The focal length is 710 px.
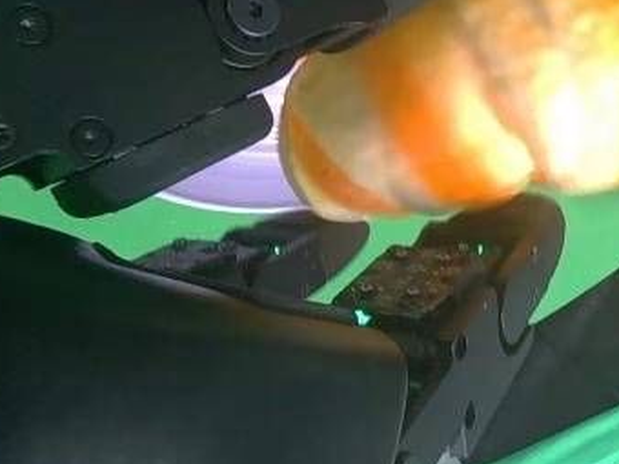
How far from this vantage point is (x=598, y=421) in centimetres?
75.4

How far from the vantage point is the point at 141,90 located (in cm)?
7.7

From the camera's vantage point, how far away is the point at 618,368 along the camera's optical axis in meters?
0.744

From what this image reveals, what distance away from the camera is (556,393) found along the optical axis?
2.525 ft

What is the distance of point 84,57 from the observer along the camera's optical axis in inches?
2.91

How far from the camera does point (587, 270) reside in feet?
1.520

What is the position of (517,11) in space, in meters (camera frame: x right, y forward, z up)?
(0.032, 0.102, 0.034)

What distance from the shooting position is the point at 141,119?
3.03 inches

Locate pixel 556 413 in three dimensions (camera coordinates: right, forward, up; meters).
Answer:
(0.273, 0.766, -0.203)

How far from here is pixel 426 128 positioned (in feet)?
0.357

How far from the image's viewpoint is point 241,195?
0.902 feet

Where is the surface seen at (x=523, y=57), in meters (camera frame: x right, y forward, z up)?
(0.033, 0.104, 0.027)
